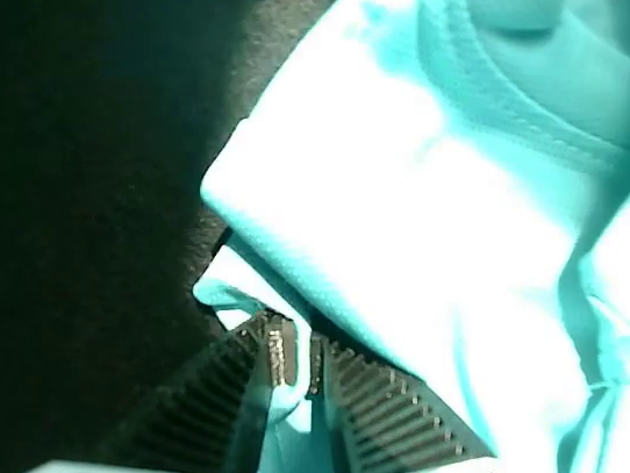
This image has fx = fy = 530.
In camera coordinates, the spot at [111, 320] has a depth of 5.8 inches.
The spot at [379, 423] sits 3.7 inches from the camera.
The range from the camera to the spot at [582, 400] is 5.1 inches.
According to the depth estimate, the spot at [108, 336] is 5.9 inches from the camera.
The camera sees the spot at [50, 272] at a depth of 5.8 inches.
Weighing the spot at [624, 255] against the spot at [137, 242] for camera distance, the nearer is the spot at [624, 255].
